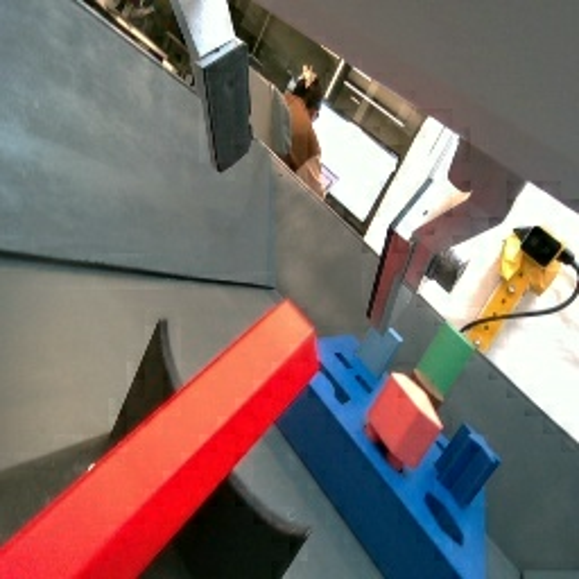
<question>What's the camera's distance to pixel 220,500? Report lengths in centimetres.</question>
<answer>Pixel 220,500 sits about 18 cm away.</answer>
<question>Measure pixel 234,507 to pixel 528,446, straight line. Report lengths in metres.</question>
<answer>I'd say 0.48 m.</answer>
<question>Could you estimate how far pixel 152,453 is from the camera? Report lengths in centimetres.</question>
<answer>15 cm, roughly.</answer>
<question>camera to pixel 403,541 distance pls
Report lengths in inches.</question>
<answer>Roughly 11 in.</answer>
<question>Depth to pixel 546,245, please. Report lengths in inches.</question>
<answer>20 in or so.</answer>
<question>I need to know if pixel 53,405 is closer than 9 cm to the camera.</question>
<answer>no</answer>
